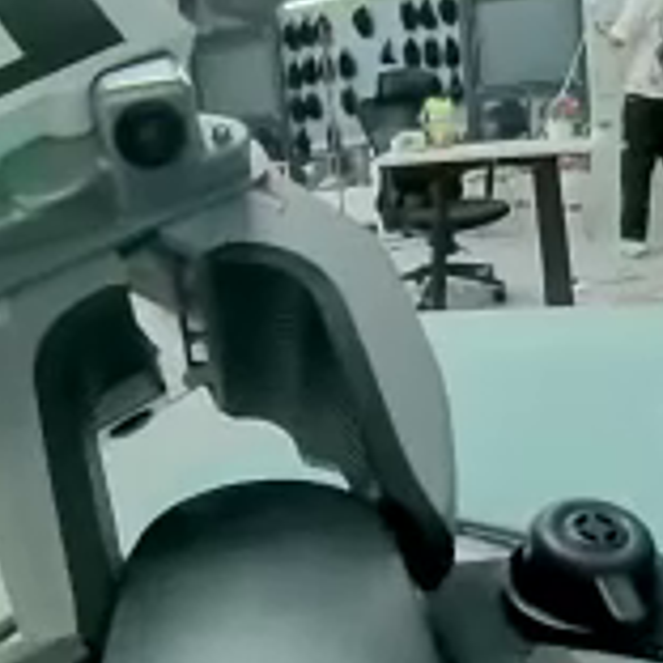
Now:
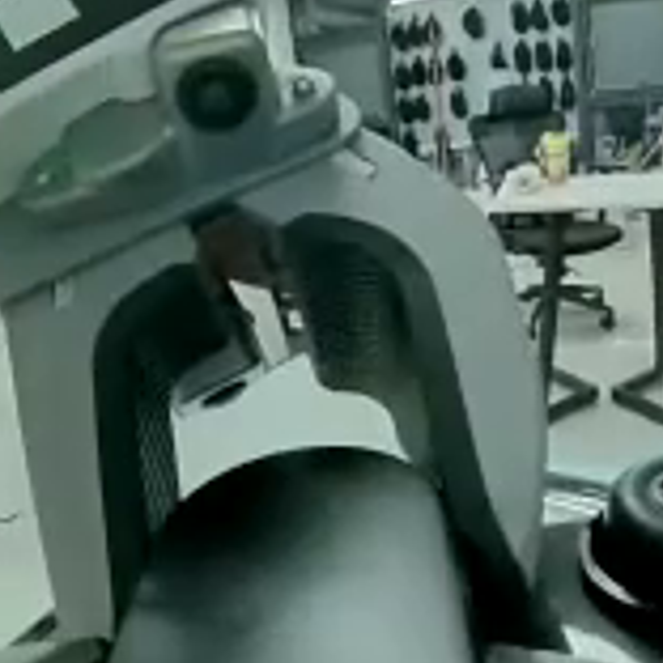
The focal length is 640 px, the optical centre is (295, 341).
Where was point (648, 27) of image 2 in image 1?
[530, 24]
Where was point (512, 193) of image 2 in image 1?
[396, 153]
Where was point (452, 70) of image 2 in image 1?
[342, 68]
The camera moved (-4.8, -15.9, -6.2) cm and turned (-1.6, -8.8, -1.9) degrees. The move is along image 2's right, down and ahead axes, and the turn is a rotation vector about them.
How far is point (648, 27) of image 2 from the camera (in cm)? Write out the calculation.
In image 1: (530, 24)
Lens distortion: too large to triangulate
Depth ≈ 397.1 cm
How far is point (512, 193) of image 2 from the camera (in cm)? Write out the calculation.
In image 1: (396, 153)
Lens distortion: too large to triangulate
Depth ≈ 195.2 cm
